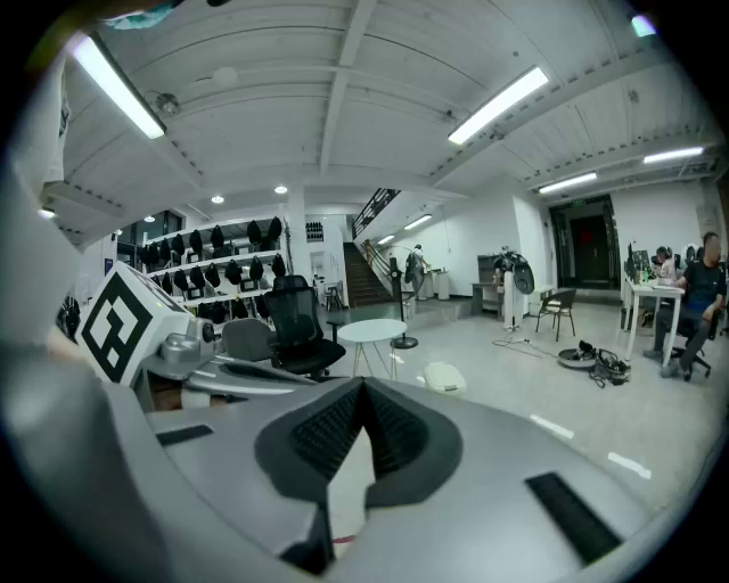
What's farther from the viewpoint: the spot at (498, 378) or the spot at (456, 256)? Return JSON.
=> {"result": "spot at (456, 256)"}
need distance the spot at (494, 200) to the spot at (478, 288)
In feet, please. Return JSON.
=> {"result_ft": 6.2}
Compute the depth of the spot at (400, 179) in camera coordinates. In feet, please. Return JSON.
=> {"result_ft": 8.9}
Depth estimate for the spot at (494, 200), please. In feet, please. Return JSON.
=> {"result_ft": 9.3}
What is the depth value of the spot at (301, 223)? In feet, please. Return JSON.
=> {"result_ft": 7.4}
what is distance of the spot at (478, 288) to the camera
In feet, please. Return JSON.
=> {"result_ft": 11.1}
At what distance from the camera does the spot at (267, 301) appear? In feet, please. Return JSON.
=> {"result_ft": 4.7}
